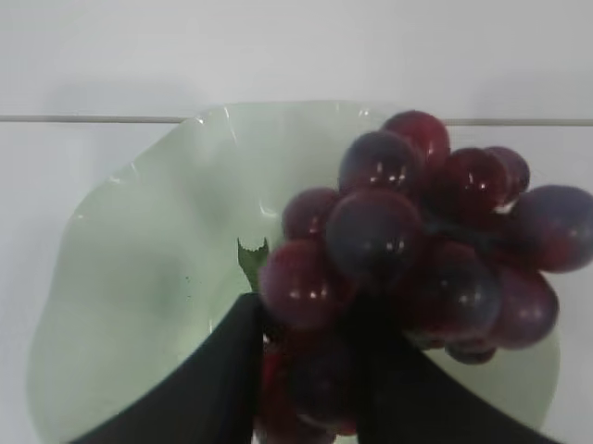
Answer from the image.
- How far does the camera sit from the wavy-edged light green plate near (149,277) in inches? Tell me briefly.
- Roughly 8.9 inches.
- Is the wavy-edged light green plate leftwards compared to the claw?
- Yes
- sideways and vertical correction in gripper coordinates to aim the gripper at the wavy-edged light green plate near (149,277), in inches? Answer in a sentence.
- Shift 3.0 inches to the left and 1.6 inches down.
